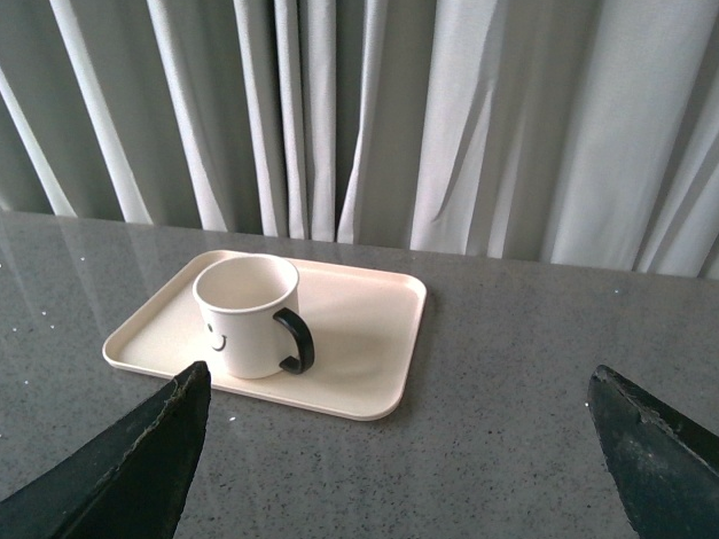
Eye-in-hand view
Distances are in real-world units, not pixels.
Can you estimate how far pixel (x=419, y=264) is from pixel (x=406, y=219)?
~6.9 centimeters
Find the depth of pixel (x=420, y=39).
~50.5 centimeters
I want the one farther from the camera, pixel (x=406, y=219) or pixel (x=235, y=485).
pixel (x=406, y=219)
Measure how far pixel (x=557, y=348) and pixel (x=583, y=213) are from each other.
~18.6 centimeters
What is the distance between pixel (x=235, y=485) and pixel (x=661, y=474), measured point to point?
~32.2 centimeters
